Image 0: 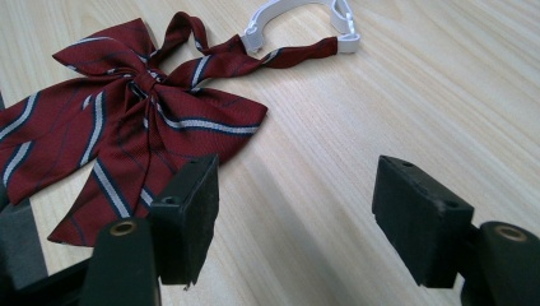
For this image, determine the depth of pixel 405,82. 6.1 inches
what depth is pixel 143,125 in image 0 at 5.9 inches
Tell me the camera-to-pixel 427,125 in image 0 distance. 5.7 inches
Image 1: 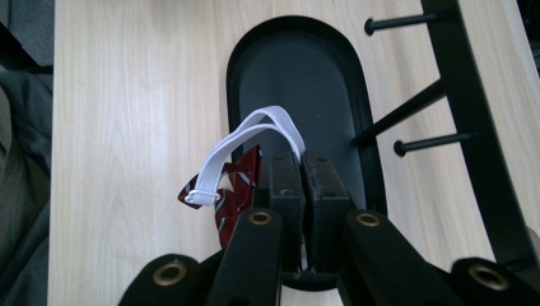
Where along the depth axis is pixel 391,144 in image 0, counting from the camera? 5.6 inches
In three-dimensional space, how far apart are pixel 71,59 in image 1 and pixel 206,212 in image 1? 9.6 inches
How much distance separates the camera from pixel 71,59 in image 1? 12.8 inches
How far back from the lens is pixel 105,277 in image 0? 2.0 inches
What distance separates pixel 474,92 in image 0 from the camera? 5.8 inches
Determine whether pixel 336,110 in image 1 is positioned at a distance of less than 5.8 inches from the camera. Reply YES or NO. NO
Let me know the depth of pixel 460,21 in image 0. 6.6 inches
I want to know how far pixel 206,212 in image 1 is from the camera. 11.9 inches
